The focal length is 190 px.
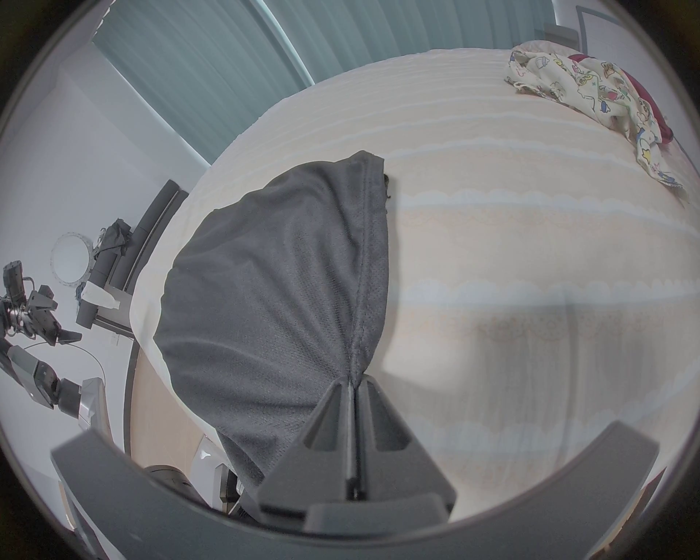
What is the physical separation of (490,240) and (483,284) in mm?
32

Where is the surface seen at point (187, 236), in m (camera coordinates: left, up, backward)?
(0.367, 0.100, -0.340)

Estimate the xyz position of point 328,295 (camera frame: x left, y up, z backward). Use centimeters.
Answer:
(1.3, -0.9, -11.5)

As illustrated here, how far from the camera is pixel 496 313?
0.279ft

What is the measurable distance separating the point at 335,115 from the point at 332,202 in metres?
0.309

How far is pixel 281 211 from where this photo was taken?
17.1 cm

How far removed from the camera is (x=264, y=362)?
113 mm

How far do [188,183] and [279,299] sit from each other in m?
2.420

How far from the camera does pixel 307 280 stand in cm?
12.4

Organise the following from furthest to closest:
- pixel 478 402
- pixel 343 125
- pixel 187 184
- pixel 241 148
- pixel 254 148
pixel 187 184 → pixel 241 148 → pixel 254 148 → pixel 343 125 → pixel 478 402

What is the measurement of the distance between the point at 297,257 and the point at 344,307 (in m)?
0.053

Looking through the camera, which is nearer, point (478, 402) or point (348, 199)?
point (478, 402)

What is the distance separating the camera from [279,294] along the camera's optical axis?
5.08 inches

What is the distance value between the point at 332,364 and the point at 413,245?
90 mm

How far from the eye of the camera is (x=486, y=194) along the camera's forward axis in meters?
0.115

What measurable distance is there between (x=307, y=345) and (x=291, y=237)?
8.6 centimetres

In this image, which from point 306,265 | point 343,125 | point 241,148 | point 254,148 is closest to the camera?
point 306,265

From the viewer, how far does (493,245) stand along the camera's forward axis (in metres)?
0.100

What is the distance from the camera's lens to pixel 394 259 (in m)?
0.121

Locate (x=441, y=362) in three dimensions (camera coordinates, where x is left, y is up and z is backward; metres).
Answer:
(-0.047, -0.042, -0.086)

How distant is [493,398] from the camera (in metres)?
0.068

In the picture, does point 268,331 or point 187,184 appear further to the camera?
point 187,184
